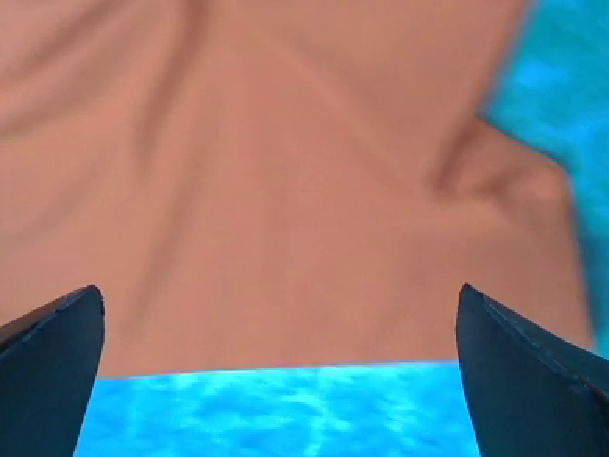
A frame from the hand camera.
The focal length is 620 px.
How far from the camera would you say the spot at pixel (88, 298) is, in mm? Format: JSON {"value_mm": 139}
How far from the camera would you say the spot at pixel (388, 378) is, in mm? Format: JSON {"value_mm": 281}
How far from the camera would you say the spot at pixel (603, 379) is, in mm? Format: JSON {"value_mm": 91}
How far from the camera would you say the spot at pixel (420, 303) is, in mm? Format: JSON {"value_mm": 269}
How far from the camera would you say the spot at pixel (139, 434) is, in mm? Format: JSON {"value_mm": 341}
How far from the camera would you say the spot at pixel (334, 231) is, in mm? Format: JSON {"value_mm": 280}
